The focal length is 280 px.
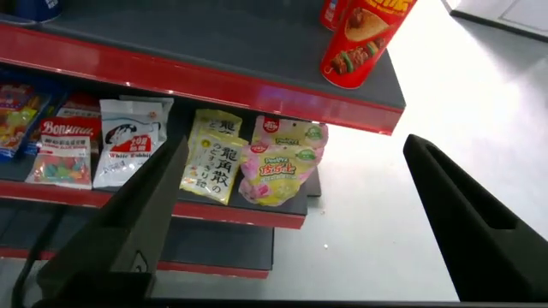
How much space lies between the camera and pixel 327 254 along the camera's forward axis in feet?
4.060

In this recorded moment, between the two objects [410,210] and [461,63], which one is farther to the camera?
[461,63]

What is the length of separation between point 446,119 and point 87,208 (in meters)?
2.149

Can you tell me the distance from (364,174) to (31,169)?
4.378ft

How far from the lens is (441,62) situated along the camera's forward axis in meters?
2.294

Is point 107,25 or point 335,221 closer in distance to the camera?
point 107,25

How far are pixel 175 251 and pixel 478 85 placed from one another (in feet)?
8.289

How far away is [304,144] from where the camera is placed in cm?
62.5

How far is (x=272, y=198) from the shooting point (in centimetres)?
68.6

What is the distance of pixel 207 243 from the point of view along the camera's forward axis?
1.014 m

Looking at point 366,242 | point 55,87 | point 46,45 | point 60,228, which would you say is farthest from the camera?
point 366,242

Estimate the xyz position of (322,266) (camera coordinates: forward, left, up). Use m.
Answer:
(1.203, -0.195, -0.470)

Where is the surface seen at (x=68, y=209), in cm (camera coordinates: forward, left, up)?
(96.5, 71.5, -18.3)

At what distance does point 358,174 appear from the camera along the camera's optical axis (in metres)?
1.485

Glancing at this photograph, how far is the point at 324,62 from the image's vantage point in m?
0.371

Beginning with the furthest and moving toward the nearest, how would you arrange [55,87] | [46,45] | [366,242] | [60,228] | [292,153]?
1. [366,242]
2. [60,228]
3. [55,87]
4. [292,153]
5. [46,45]

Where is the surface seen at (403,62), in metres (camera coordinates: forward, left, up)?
(2.149, -0.966, 0.712)

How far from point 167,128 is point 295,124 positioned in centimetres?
36.4

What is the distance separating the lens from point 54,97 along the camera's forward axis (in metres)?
0.699

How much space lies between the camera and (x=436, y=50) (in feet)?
7.761

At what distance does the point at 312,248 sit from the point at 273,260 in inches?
7.21

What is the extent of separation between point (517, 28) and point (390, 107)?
387.9 centimetres

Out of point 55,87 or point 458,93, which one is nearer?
point 55,87
